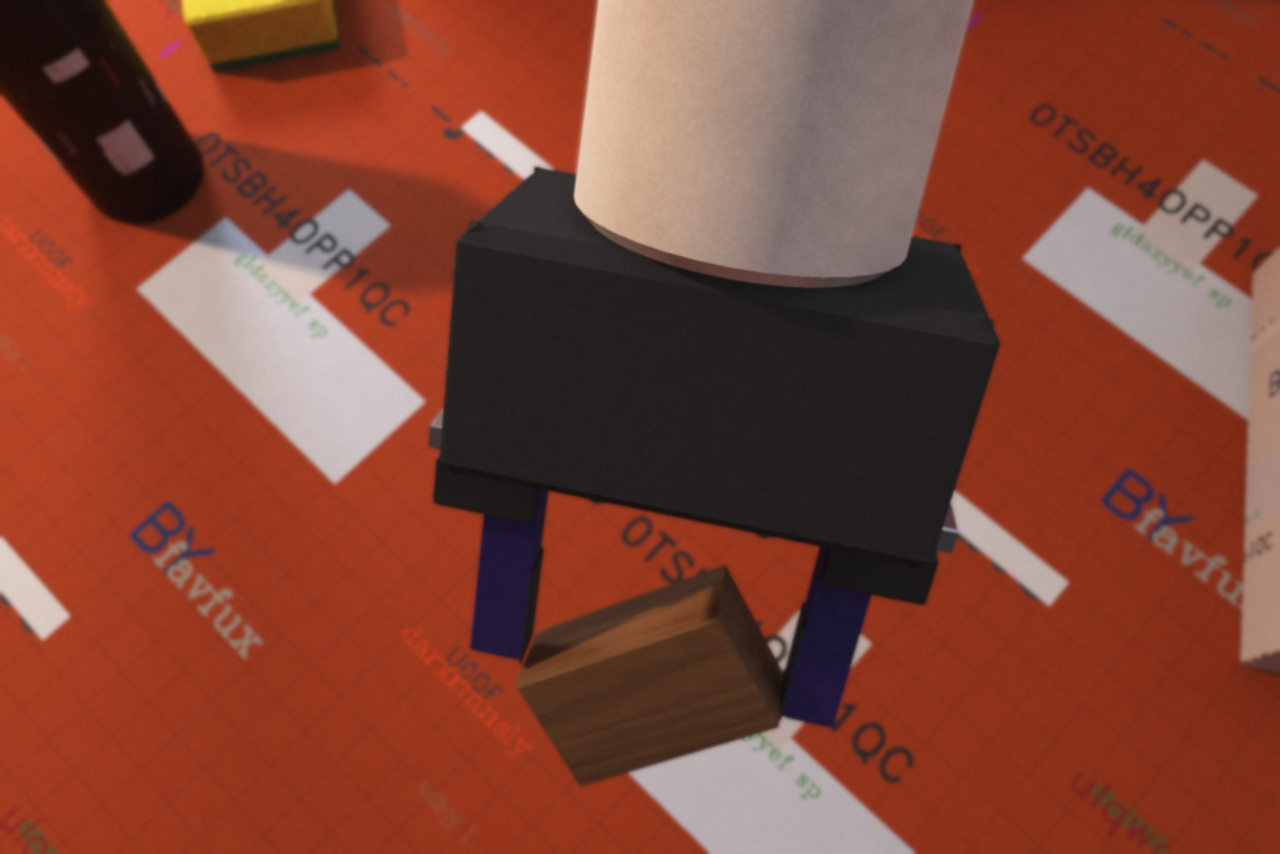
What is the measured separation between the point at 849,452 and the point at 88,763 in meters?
0.397

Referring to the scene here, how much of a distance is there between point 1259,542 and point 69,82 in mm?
545

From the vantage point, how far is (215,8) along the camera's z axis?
1.856 ft

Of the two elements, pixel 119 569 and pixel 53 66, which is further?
pixel 119 569

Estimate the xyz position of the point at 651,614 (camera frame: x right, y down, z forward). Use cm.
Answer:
(0.3, 4.4, 25.9)

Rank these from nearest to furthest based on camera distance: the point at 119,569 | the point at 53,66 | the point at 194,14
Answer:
the point at 53,66, the point at 119,569, the point at 194,14

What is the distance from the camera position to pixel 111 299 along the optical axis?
1.794ft

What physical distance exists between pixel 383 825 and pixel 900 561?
1.032 feet

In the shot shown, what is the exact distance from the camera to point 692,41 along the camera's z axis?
6.92 inches

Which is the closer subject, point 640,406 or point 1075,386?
point 640,406

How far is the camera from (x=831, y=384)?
19.9 cm

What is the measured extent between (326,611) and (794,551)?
208 mm

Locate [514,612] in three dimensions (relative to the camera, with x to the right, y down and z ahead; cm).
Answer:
(-2.9, 4.3, 25.7)

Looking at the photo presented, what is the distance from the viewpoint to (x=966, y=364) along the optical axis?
19.4 centimetres

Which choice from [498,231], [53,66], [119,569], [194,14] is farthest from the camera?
[194,14]

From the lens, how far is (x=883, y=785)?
1.492ft

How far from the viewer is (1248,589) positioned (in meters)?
0.478

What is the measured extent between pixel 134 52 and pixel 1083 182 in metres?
0.461

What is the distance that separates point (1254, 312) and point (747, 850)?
34.8 cm

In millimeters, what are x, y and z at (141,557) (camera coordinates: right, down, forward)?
(-224, 59, 496)

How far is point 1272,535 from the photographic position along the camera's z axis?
467 mm

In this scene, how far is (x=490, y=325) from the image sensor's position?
0.670 ft
